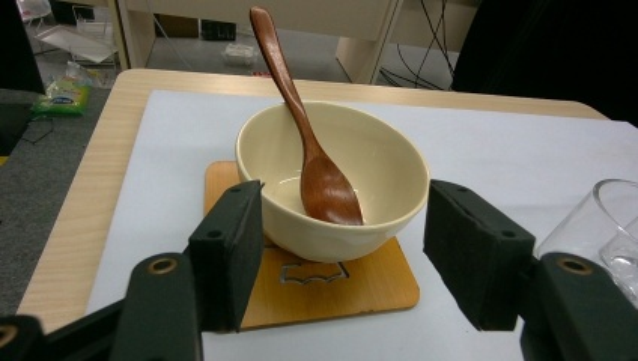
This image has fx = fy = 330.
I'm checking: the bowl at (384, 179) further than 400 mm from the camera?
no
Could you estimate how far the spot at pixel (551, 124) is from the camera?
approx. 470 mm
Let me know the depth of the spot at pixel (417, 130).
approx. 381 mm
